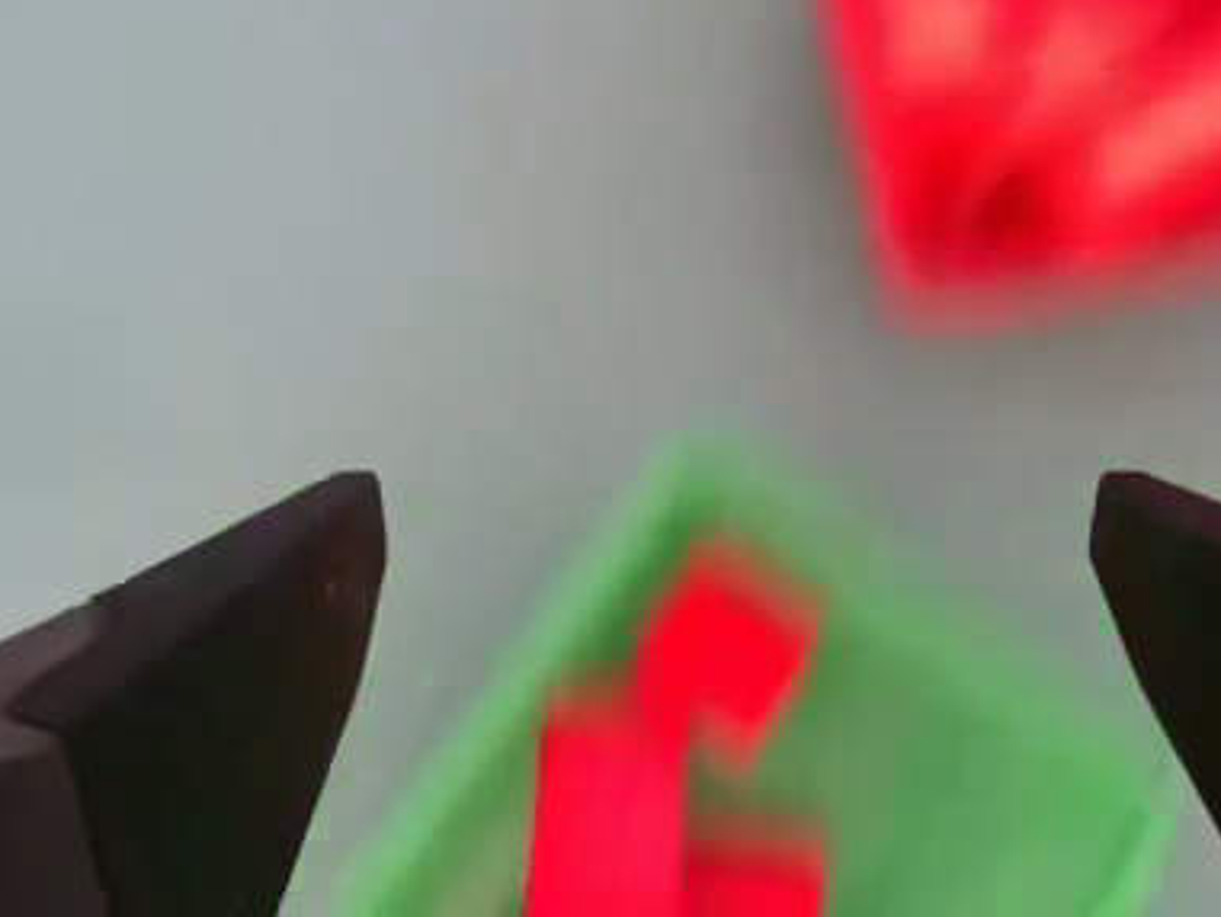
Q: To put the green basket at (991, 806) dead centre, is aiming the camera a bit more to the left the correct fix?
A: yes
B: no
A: B: no
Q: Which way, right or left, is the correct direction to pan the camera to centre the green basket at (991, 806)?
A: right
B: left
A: A: right
